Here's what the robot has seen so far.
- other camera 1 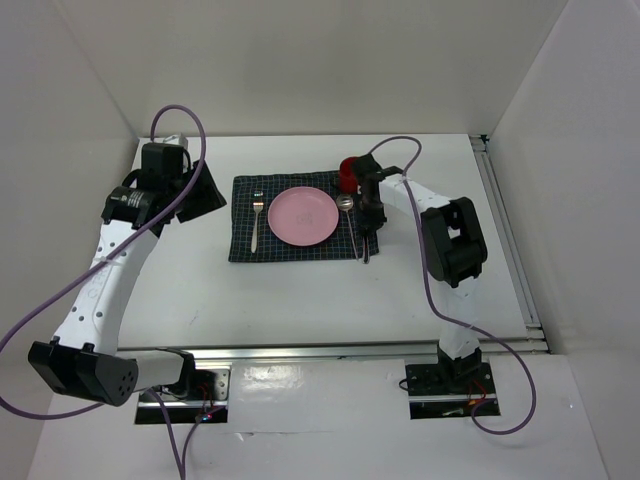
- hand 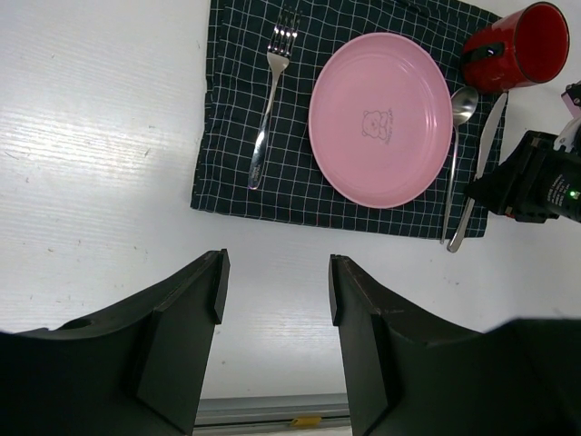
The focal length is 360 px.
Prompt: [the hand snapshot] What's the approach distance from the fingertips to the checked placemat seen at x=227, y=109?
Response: The checked placemat seen at x=227, y=109 is 9.5 inches ahead.

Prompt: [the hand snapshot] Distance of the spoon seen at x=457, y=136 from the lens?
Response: That's 18.5 inches.

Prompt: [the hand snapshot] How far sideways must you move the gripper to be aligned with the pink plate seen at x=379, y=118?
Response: 4.4 inches to the right or so.

